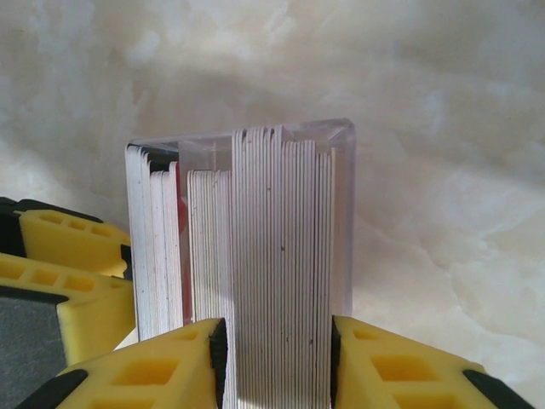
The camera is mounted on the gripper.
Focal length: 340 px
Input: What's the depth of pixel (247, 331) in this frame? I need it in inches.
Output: Looks like 3.7 in.
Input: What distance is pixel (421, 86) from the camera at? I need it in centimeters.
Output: Roughly 14.5 cm.
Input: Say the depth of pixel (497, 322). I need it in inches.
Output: 5.7 in, roughly.
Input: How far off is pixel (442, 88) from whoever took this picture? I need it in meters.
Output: Maybe 0.142 m.
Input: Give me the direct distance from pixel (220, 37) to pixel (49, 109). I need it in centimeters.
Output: Roughly 13.1 cm in a straight line.
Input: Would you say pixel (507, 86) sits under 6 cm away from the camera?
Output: No
